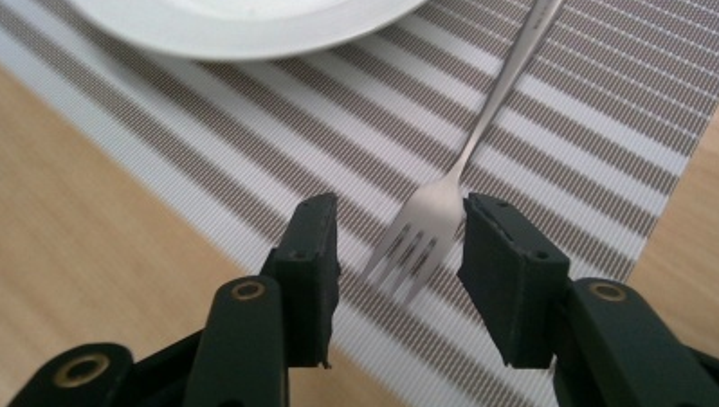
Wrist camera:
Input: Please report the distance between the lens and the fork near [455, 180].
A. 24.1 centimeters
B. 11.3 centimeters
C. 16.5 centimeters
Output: C
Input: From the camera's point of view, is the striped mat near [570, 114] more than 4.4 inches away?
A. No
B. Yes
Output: B
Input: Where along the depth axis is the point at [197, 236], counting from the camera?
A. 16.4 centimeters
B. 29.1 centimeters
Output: A
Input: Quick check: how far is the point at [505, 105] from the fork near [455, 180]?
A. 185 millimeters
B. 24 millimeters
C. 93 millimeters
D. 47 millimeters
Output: D
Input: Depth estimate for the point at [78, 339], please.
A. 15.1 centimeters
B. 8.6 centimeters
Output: A
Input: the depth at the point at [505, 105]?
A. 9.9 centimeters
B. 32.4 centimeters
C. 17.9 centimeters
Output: C
